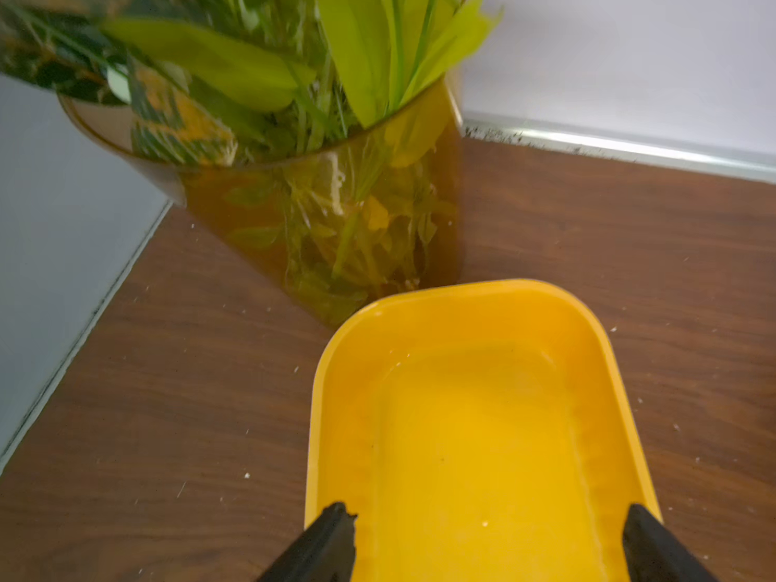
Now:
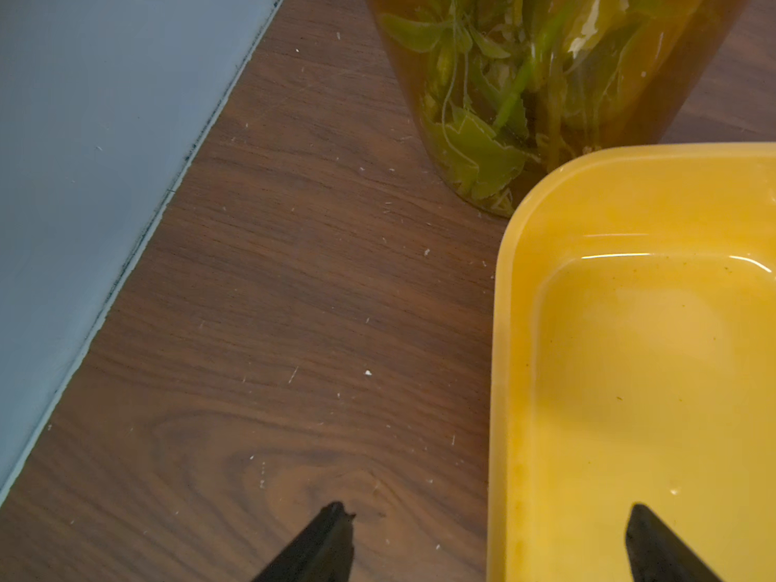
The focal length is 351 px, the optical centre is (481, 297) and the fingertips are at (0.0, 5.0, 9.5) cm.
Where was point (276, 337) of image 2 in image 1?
[166, 459]
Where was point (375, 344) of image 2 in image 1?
[253, 450]
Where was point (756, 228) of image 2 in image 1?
[511, 327]
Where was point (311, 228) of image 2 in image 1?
[200, 364]
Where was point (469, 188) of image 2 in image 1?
[327, 318]
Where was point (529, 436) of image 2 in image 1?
[373, 502]
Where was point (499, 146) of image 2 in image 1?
[330, 294]
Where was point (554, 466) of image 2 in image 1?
[395, 522]
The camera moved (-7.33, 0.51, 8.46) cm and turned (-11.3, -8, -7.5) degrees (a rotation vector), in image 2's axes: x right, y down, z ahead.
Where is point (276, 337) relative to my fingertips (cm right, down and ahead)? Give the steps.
In image 1: (166, 459)
Lens distortion: small
Corrected for the turn = (166, 459) rotated by (11.3, 8, 7.5) degrees = (247, 337)
Shift in x = 247 - 276 = -29 px
Pixels from centre = 247 - 481 = -234 px
Depth = (focal length · move right - pixels from centre · move ahead) / shift = (351 · (-7.33) - (-234) · 8.46) / (-29) = (-2572.83 - (-1979.64)) / (-29) = -593.19 / (-29) = 20.5 cm
Right of the camera = (x - centre x) · depth / focal length = (276 - 481) · 20.5 / 351 = -12.0 cm
Down from the camera = (y - centre y) · depth / focal length = (337 - 297) · 20.5 / 351 = 2.3 cm
From the fingertips = (right, down, depth) - fingertips = (-12.0, 2.3, 20.5) - (0.0, 5.0, 9.5) = (-12.0, -2.7, 11.0) cm
Between the fingers? no
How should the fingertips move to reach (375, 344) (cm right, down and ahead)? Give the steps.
In image 1: (253, 450)
Lens distortion: small
Corrected for the turn = (253, 450) rotated by (11.3, 8, 7.5) degrees = (316, 342)
Shift in x = 316 - 375 = -59 px
Pixels from centre = 316 - 481 = -165 px
Depth = (focal length · move right - pixels from centre · move ahead) / shift = (351 · (-7.33) - (-165) · 8.46) / (-59) = (-2572.83 - (-1395.9)) / (-59) = -1176.93 / (-59) = 19.9 cm
Right of the camera ≈ -6.0 cm
Down from the camera ≈ 2.5 cm
From the fingertips = (right, down, depth) - fingertips = (-6.0, 2.5, 19.9) - (0.0, 5.0, 9.5) = (-6.0, -2.5, 10.4) cm
Between the fingers? no
